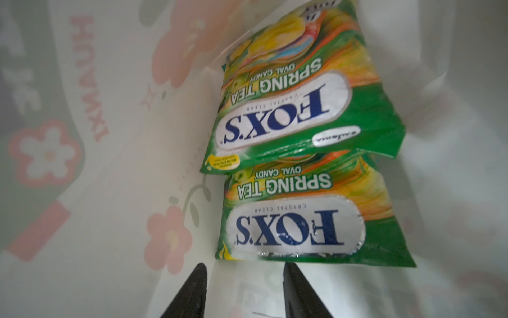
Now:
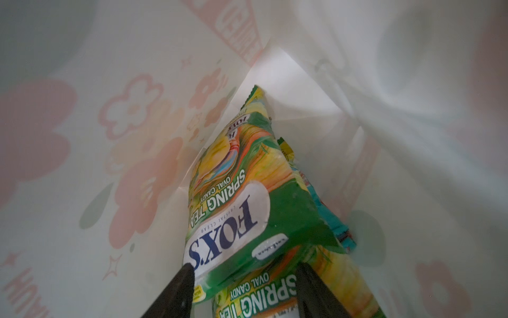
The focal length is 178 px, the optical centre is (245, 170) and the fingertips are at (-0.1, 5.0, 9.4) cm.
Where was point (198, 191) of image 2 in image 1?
[247, 70]
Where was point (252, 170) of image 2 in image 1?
[335, 60]
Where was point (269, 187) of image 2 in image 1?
[353, 82]
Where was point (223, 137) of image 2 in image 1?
[295, 18]
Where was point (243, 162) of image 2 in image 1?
[322, 50]
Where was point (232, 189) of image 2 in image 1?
[296, 77]
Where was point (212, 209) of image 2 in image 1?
[265, 92]
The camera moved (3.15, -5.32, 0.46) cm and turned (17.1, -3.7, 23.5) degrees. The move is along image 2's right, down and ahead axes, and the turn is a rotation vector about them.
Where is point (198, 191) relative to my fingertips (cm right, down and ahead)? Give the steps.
In image 1: (247, 70)
Lens distortion: small, but non-square pixels can throw off triangulation
Estimated depth ≈ 16.2 cm
Right of the camera = (x − centre x) × depth / focal length = (198 − 245) × 16.2 / 178 = -4.3 cm
Down from the camera = (y − centre y) × depth / focal length = (191 − 170) × 16.2 / 178 = 1.9 cm
From the fingertips = (right, down, depth) − fingertips = (-4.3, 1.9, 16.2) − (-0.1, 5.0, 9.4) = (-4.2, -3.1, 6.8) cm
Would the fingertips close on that exact spot? no
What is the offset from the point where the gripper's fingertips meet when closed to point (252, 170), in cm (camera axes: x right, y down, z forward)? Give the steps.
In image 1: (335, 60)
Lens distortion: small
With the camera's turn undone = (335, 60) rotated by (-17.1, 3.7, -23.5) degrees = (299, 96)
Disparity in y = 96 − 170 = -74 px
Pixels from centre = 96 − 170 = -74 px
Depth = (focal length × move down − pixels from centre × move ahead) / disparity = (178 × (-5.32) − (-74) × 0.46) / (-74) = (-946.96 − (-34.04)) / (-74) = -912.92 / (-74) = 12.3 cm
Right of the camera = (x − centre x) × depth / focal length = (252 − 245) × 12.3 / 178 = 0.5 cm
Down from the camera = (y − centre y) × depth / focal length = (170 − 170) × 12.3 / 178 = 0.0 cm
From the fingertips = (right, down, depth) − fingertips = (0.5, 0.0, 12.3) − (-0.1, 5.0, 9.4) = (0.6, -5.0, 2.9) cm
Would the fingertips close on that exact spot? no
